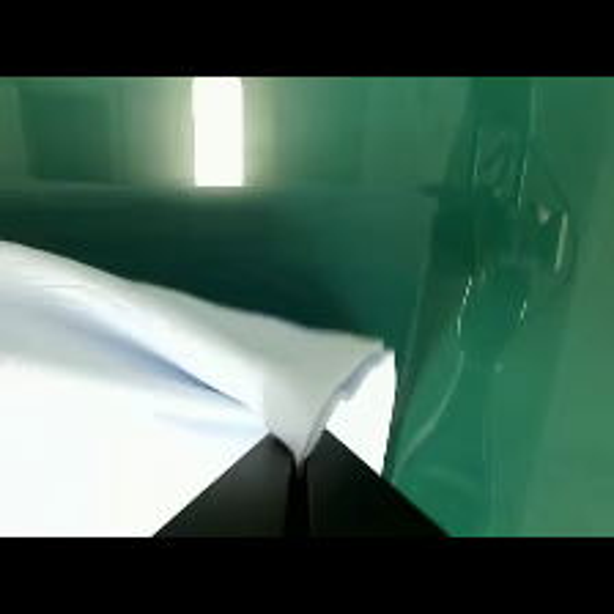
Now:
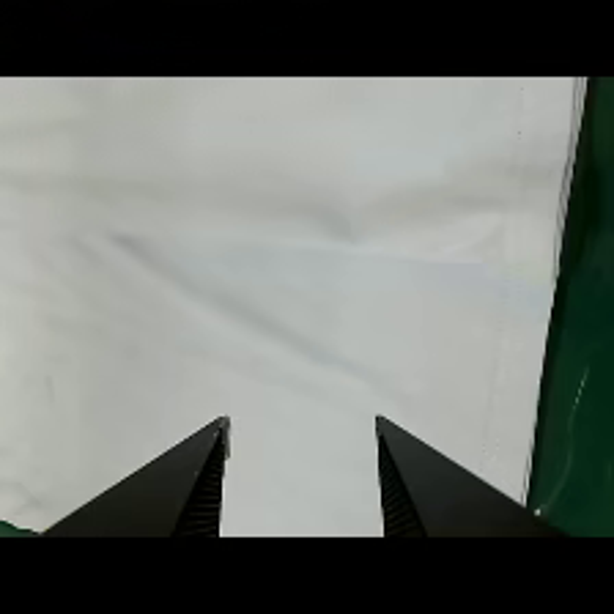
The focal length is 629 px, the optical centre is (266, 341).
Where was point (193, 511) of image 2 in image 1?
on the gripper
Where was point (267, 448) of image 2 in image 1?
out of view
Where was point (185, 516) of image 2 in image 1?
on the gripper
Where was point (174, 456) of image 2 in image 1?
on the gripper
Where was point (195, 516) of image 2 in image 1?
on the gripper
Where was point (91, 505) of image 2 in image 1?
on the gripper
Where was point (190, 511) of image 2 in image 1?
on the gripper
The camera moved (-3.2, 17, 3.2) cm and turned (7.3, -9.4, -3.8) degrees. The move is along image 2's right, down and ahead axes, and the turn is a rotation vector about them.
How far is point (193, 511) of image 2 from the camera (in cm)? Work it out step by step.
In image 1: it moves with the camera, so can't triangulate
Estimated depth ≈ 13.3 cm
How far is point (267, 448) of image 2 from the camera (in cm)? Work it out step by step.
In image 1: out of view, so can't triangulate
Estimated depth ≈ 36.4 cm
